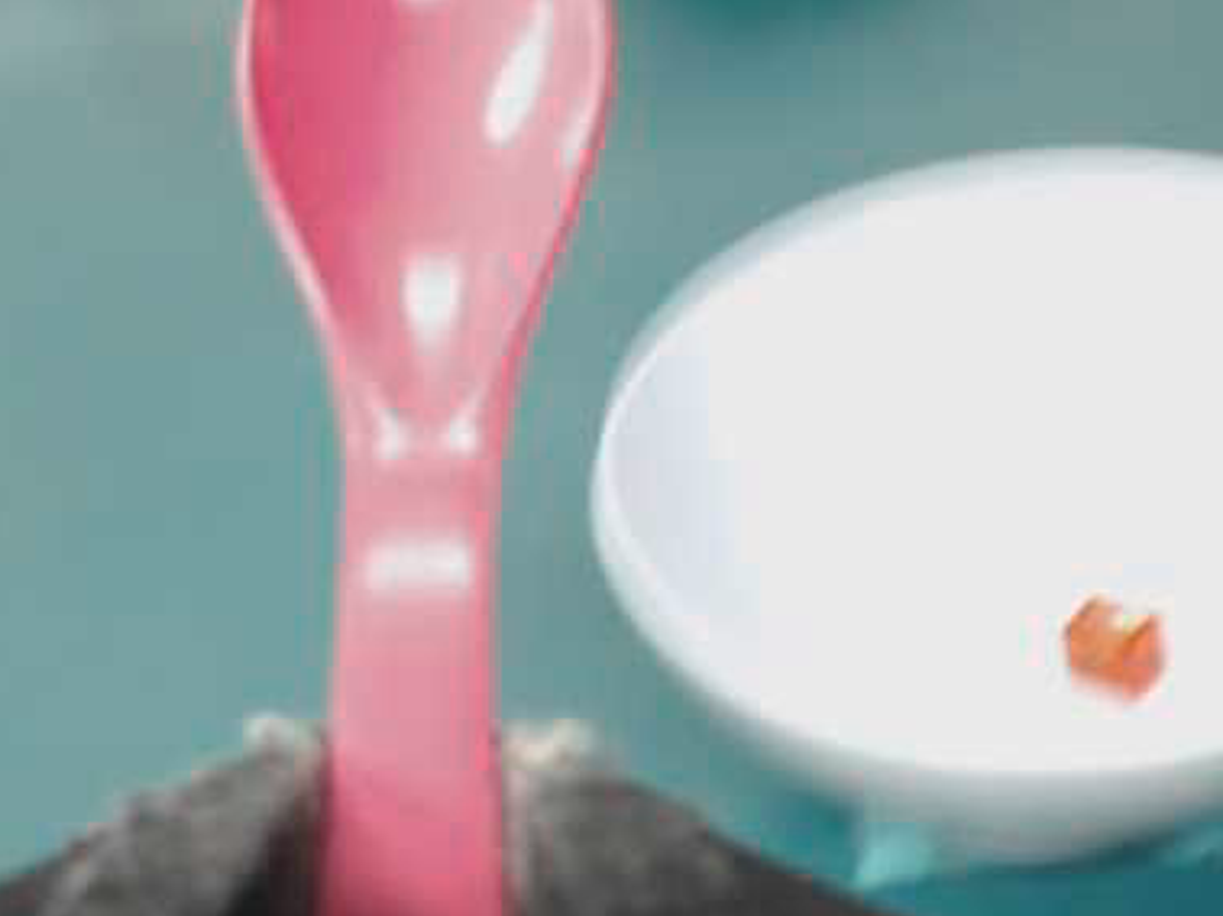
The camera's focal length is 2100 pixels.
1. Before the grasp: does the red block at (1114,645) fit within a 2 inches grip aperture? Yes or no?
Yes.
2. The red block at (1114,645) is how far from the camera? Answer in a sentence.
From the lens, the red block at (1114,645) is about 38.3 centimetres away.
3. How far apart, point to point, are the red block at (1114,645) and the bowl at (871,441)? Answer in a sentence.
Taking depth into account, the red block at (1114,645) and the bowl at (871,441) are 7.0 centimetres apart.
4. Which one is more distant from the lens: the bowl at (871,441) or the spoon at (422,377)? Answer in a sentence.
Of the bowl at (871,441) and the spoon at (422,377), the one with the larger depth is the bowl.
